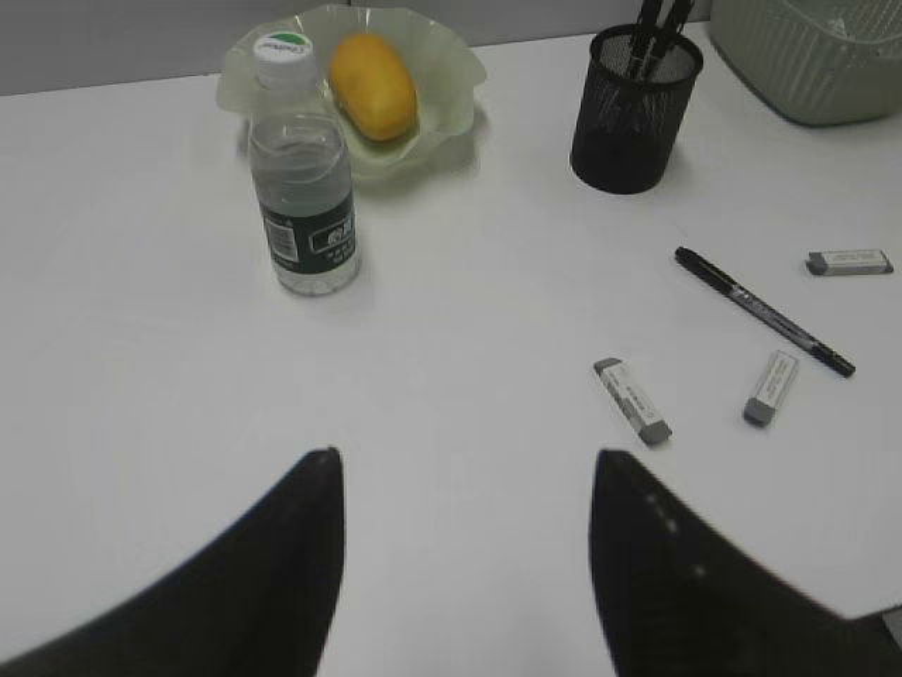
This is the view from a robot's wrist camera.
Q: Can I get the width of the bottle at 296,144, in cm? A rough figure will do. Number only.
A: 6
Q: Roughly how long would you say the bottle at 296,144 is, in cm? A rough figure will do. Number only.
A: 16
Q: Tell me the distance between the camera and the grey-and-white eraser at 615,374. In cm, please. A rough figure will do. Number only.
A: 43
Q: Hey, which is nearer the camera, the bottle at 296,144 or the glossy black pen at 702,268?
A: bottle
